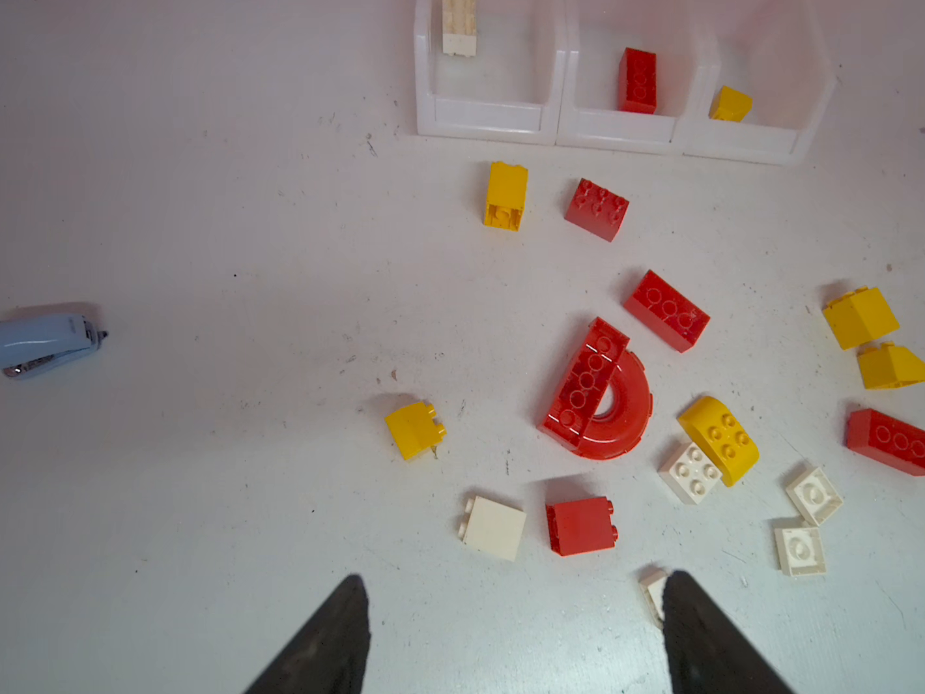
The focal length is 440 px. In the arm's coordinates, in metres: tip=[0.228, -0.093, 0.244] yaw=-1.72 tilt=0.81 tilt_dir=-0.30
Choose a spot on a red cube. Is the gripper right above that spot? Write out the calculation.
Red cube: at (882, 439)
Spot straight below the gripper: (459, 543)
Error right in the image ≈ 0.338 m
Error up in the image ≈ 0.069 m
Image right, in the arm's axes = (cos(yaw), sin(yaw)) = (cos(-1.72), sin(-1.72)) = (-0.149, -0.989)
Image up, in the arm's axes = (-sin(yaw), cos(yaw)) = (0.989, -0.149)
Move = error right * image right + error up * image up = 0.338 * (-0.149, -0.989) + 0.069 * (0.989, -0.149) = (0.018, -0.345) m
Target = tip + move = (0.228, -0.093) + (0.018, -0.345) = (0.246, -0.438) m
Length of the move = sqrt(0.018^2 + (-0.345)^2) = 0.345 m
Lined up (within 0.02 m)? 0.345 >= 0.02, so no
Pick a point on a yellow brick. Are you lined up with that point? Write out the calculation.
Yellow brick: at (712, 429)
Spot straight below the gripper: (459, 543)
Error right in the image ≈ 0.193 m
Error up in the image ≈ 0.076 m
Image right, in the arm's axes = (cos(yaw), sin(yaw)) = (cos(-1.72), sin(-1.72)) = (-0.149, -0.989)
Image up, in the arm's axes = (-sin(yaw), cos(yaw)) = (0.989, -0.149)
Move = error right * image right + error up * image up = 0.193 * (-0.149, -0.989) + 0.076 * (0.989, -0.149) = (0.046, -0.202) m
Target = tip + move = (0.228, -0.093) + (0.046, -0.202) = (0.274, -0.295) m
Length of the move = sqrt(0.046^2 + (-0.202)^2) = 0.207 m
Lined up (within 0.02 m)? 0.207 >= 0.02, so no
